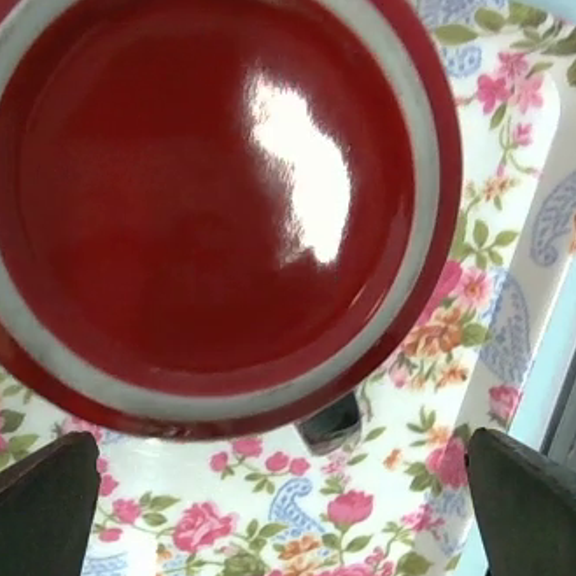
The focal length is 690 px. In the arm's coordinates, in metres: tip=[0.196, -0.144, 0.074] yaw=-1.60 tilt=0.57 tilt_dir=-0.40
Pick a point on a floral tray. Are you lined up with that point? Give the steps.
Floral tray: pixel (245, 552)
Spot straight below the gripper: (239, 358)
Offset right in the picture ≈ 0.000 m
Offset up in the picture ≈ -0.070 m
Picture right, in the arm's axes = (cos(yaw), sin(yaw)) = (cos(-1.60), sin(-1.60)) = (-0.029, -1.000)
Picture up, in the arm's axes = (-sin(yaw), cos(yaw)) = (1.000, -0.029)
Move = offset right × picture right + offset up × picture up = 0.000 × (-0.029, -1.000) + (-0.070) × (1.000, -0.029) = (-0.070, 0.002) m
Target = tip + move = (0.196, -0.144) + (-0.070, 0.002) = (0.126, -0.142) m
Length of the move = √((-0.070)² + 0.002²) = 0.070 m
Lined up (within 0.02 m)? 0.070 ≥ 0.02, so no
